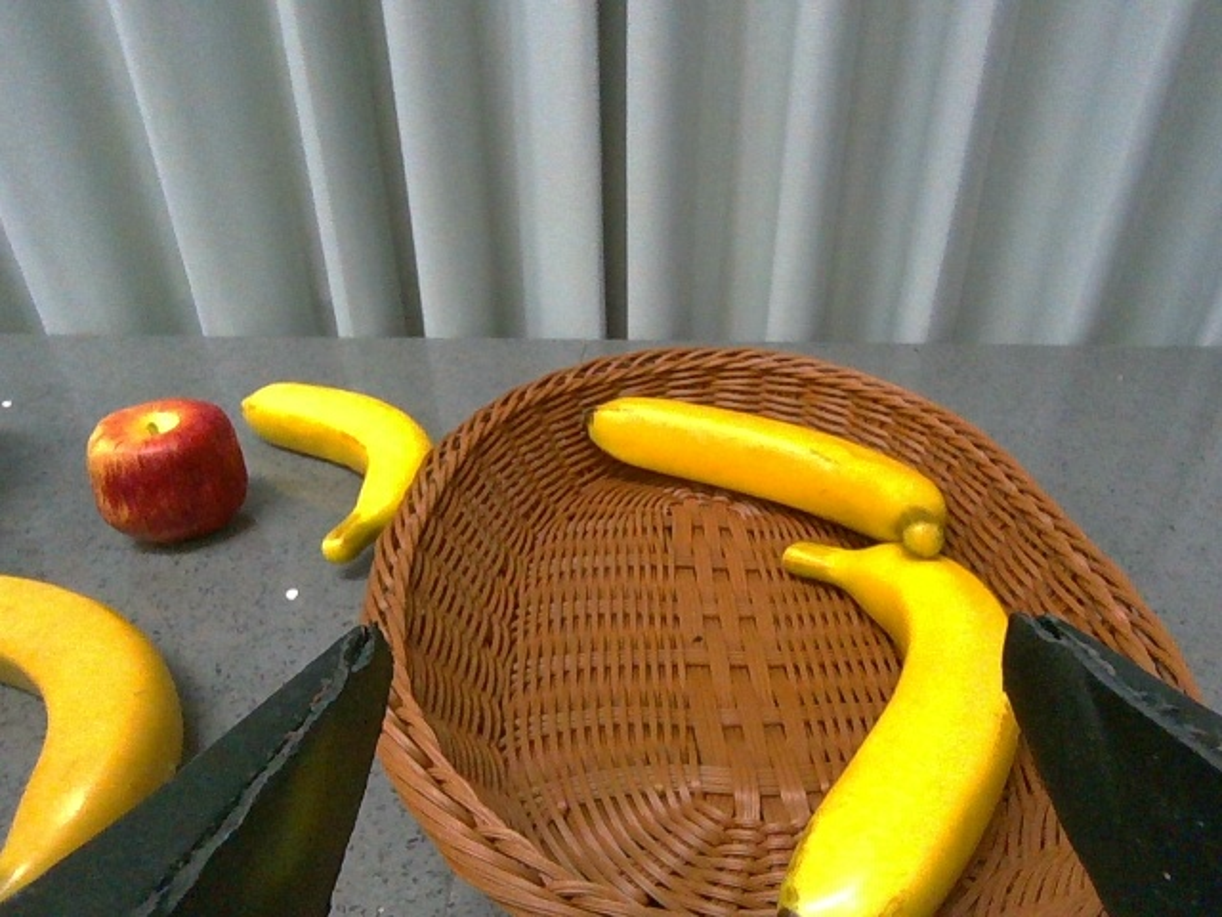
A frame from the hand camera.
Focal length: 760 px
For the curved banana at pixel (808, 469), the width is 3.7 cm.
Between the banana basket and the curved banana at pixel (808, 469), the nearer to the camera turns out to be the banana basket.
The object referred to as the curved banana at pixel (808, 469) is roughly 17.9 cm long.
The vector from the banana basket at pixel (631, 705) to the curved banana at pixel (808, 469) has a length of 14.7 cm.
